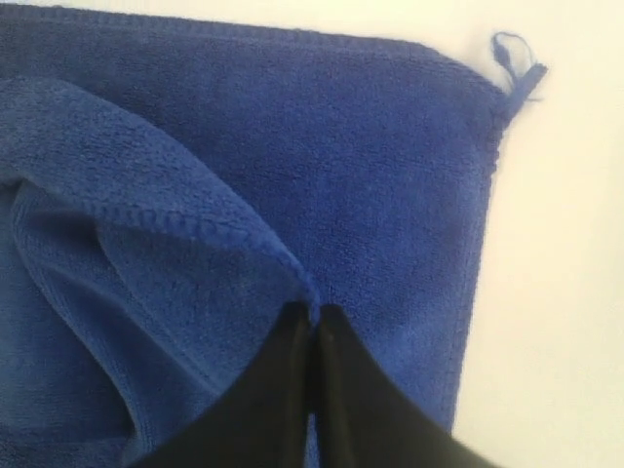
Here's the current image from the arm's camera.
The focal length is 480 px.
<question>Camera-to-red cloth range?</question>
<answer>This image doesn't seem to have a red cloth in it.</answer>
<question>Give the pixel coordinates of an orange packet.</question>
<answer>I'd need a view that shows the orange packet, and this one doesn't.</answer>
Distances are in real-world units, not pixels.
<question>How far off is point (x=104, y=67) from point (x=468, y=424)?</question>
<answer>approx 200 mm</answer>
